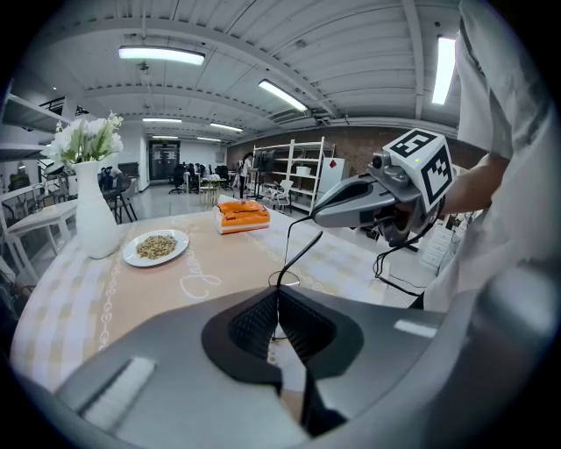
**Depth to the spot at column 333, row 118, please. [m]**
2.821 metres

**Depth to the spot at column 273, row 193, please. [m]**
2.846 metres

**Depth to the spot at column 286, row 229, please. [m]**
0.443 metres

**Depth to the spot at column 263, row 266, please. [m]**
0.256 metres

